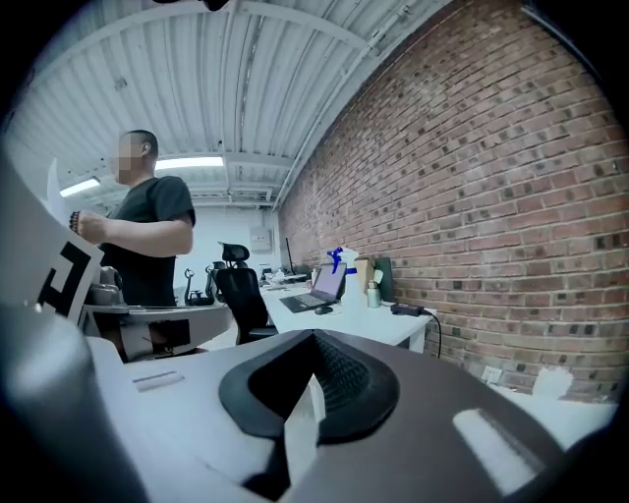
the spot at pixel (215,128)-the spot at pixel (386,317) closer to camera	spot at pixel (386,317)
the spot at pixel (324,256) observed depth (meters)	1.62
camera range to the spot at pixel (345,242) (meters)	1.28
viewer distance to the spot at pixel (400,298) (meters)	0.80
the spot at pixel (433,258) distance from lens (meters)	0.62
